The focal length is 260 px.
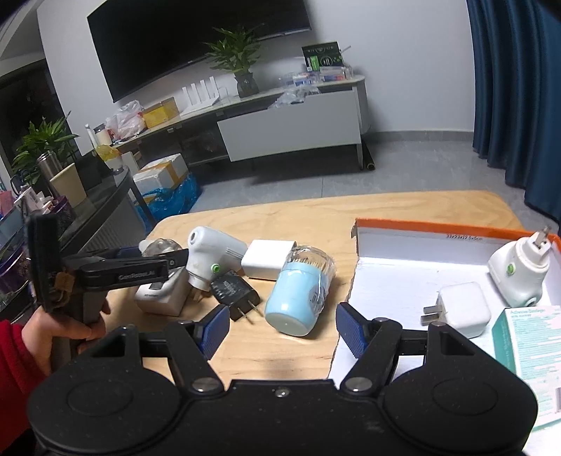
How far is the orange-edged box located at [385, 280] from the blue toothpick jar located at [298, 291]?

approximately 0.092 meters

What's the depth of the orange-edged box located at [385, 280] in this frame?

approximately 0.233 meters

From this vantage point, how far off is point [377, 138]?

approximately 1.444 meters

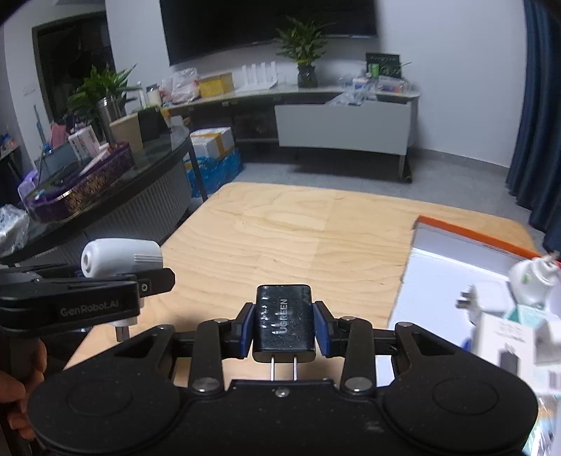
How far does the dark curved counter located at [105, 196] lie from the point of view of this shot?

approximately 0.429 meters

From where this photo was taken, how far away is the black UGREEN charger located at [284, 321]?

approximately 0.123 meters

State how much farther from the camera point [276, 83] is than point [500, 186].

approximately 0.327 meters

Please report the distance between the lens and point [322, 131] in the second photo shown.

approximately 1.111 meters

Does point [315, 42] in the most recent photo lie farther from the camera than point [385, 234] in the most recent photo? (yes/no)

yes

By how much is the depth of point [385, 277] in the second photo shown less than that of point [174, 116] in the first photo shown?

1.222 meters

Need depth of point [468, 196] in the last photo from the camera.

approximately 1.066 meters

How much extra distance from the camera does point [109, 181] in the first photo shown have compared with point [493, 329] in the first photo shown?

approximately 0.475 meters

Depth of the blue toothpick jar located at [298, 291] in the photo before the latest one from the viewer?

approximately 0.200 meters

